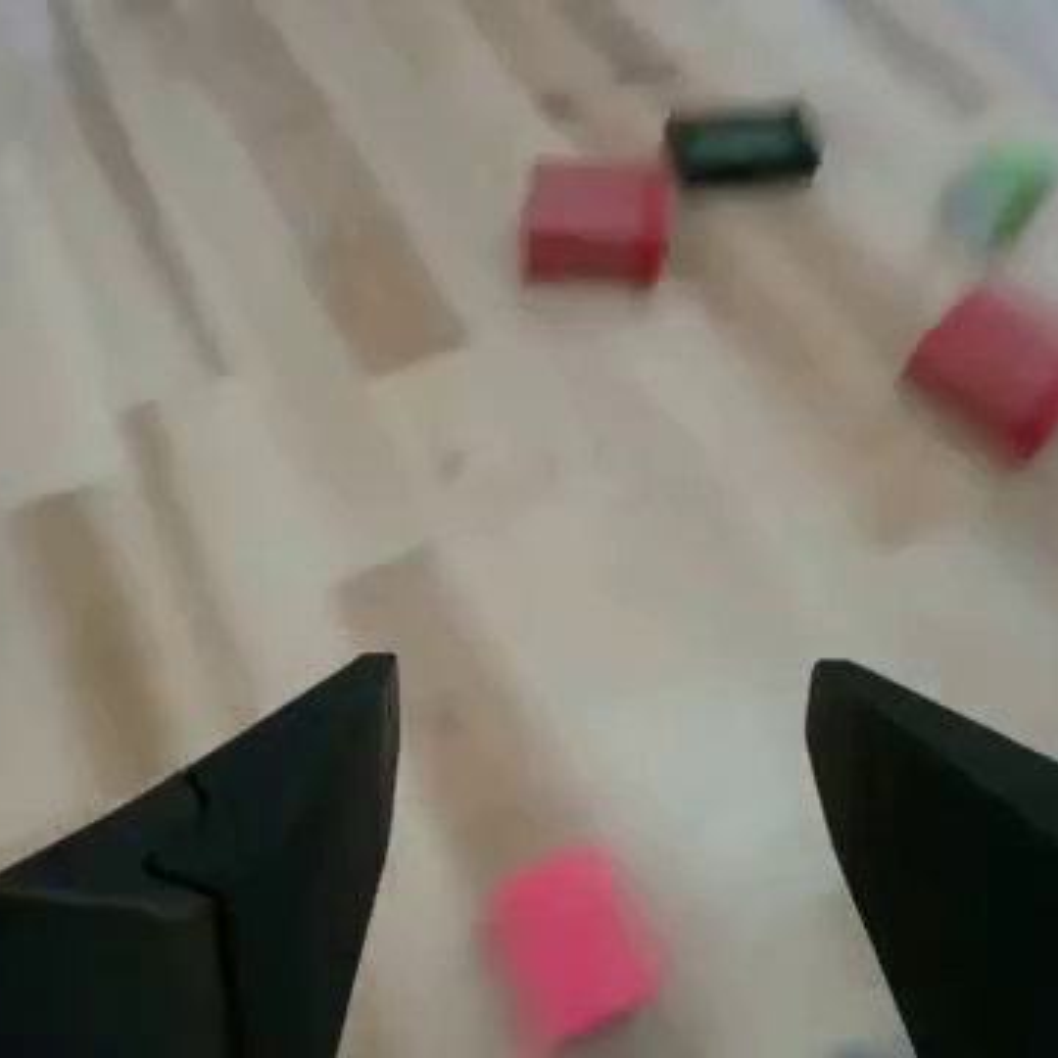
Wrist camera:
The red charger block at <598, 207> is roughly 6 centimetres across.
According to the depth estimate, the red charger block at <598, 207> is 37 centimetres from the camera.
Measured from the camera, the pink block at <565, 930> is 23 centimetres away.
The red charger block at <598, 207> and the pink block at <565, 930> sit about 26 centimetres from each other.
